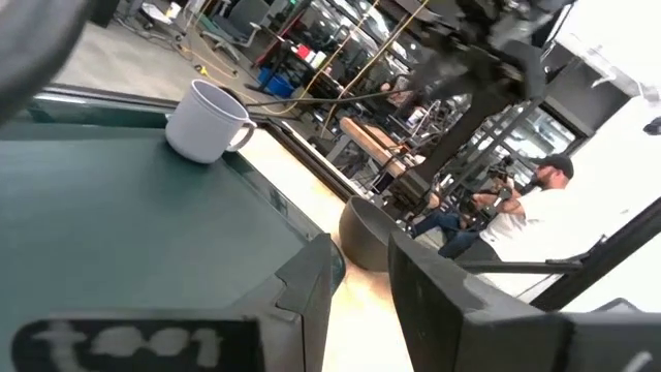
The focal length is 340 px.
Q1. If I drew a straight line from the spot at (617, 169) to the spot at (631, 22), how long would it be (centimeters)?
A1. 137.3 centimeters.

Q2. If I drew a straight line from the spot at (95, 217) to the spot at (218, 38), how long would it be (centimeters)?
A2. 475.1 centimeters.

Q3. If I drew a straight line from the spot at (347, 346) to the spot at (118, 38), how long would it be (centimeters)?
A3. 334.8 centimeters.

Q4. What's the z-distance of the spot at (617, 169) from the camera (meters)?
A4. 3.126 meters.

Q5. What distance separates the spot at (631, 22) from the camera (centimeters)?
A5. 308.3 centimeters.

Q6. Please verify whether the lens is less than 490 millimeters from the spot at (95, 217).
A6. Yes.

